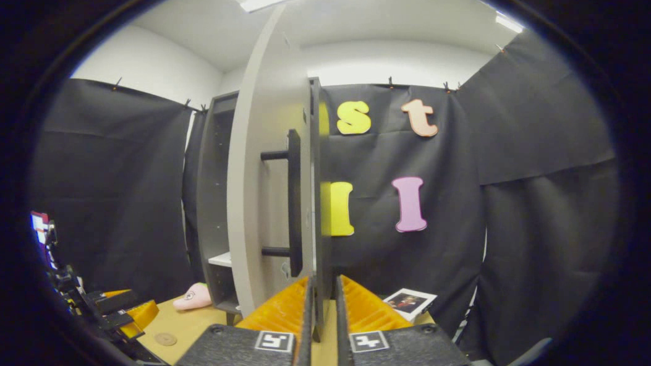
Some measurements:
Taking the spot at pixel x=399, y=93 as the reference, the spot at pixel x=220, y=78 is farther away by 274 mm.
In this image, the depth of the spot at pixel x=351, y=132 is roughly 1071 mm.
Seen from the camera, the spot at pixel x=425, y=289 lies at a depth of 792 mm.
